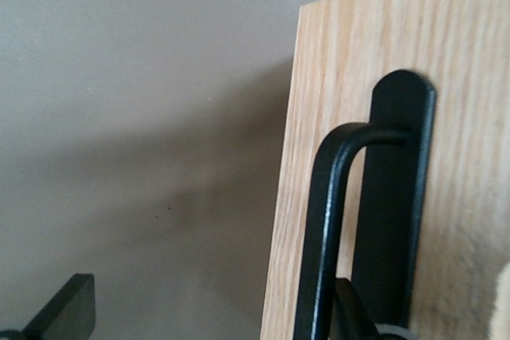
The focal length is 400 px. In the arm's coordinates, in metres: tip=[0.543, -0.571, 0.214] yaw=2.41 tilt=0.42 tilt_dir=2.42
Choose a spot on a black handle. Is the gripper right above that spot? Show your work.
Black handle: at (330, 233)
Going straight down, the gripper lands at: (125, 161)
Gap right in the picture: about 0.029 m
Gap up in the picture: about 0.023 m (measured in the arm's xy plane; from this camera angle, the point appears below the landing spot)
Picture right, in the arm's axes = (cos(yaw), sin(yaw)) = (cos(2.41), sin(2.41)) = (-0.744, 0.668)
Picture up, in the arm's axes = (-sin(yaw), cos(yaw)) = (-0.668, -0.744)
Move = gap right * picture right + gap up * picture up = 0.029 * (-0.744, 0.668) + 0.023 * (-0.668, -0.744) = (-0.037, 0.002) m
Goal = tip + move = (0.543, -0.571) + (-0.037, 0.002) = (0.506, -0.569) m
Length of the move = sqrt((-0.037)^2 + 0.002^2) = 0.037 m
Lined up (within 0.02 m)? 0.037 >= 0.02, so no
